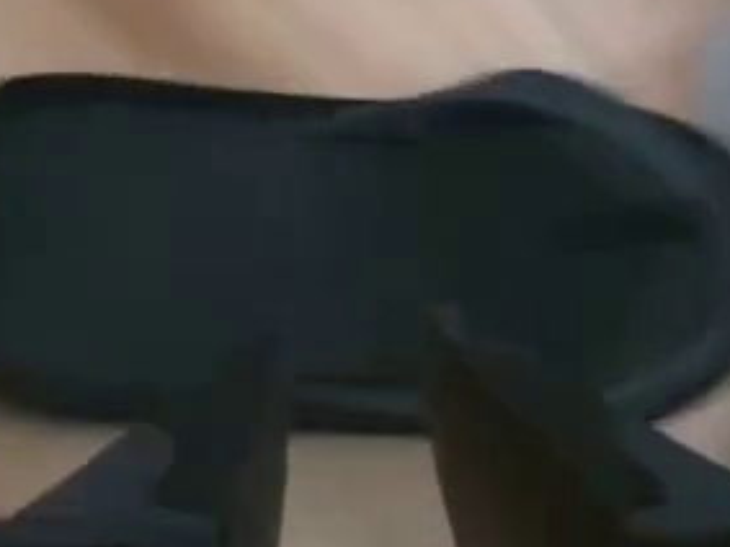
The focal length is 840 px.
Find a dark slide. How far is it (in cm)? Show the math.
Location: (166, 220)
Opposite edges: (341, 101), (344, 428)
Span in pixels = √((344 − 341)² + (428 − 101)²) = 327 px
Real span ≈ 8.7 cm
Distance = focal length × real span / span in pixels = 840 × 8.7 / 327 = 22.3 cm
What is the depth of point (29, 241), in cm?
19.3
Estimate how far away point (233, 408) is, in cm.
7.5
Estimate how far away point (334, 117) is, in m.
0.230
